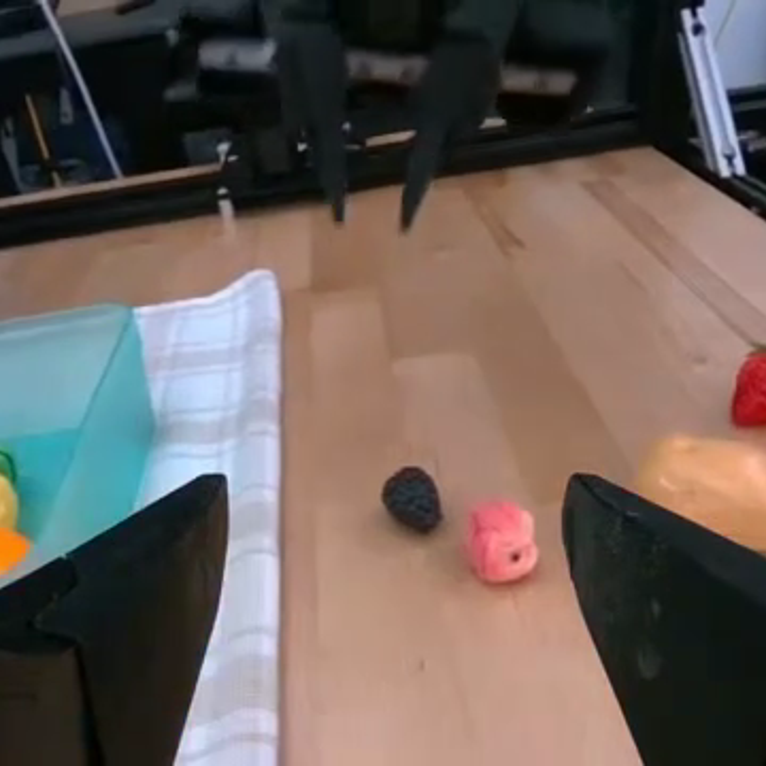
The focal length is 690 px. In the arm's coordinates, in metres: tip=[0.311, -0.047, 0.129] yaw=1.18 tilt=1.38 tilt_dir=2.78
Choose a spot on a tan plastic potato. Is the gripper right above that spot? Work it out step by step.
Tan plastic potato: pixel (718, 479)
Spot straight below the gripper: below the picture
Offset right in the picture ≈ 0.112 m
Offset up in the picture ≈ 0.109 m
Picture right, in the arm's axes = (cos(yaw), sin(yaw)) = (cos(1.18), sin(1.18)) = (0.381, 0.925)
Picture up, in the arm's axes = (-sin(yaw), cos(yaw)) = (-0.925, 0.381)
Move = offset right * picture right + offset up * picture up = 0.112 * (0.381, 0.925) + 0.109 * (-0.925, 0.381) = (-0.058, 0.145) m
New position = tip + move = (0.311, -0.047) + (-0.058, 0.145) = (0.253, 0.098) m
Length of the move = sqrt((-0.058)^2 + 0.145^2) = 0.156 m
Lined up (within 0.02 m)? 0.156 >= 0.02, so no
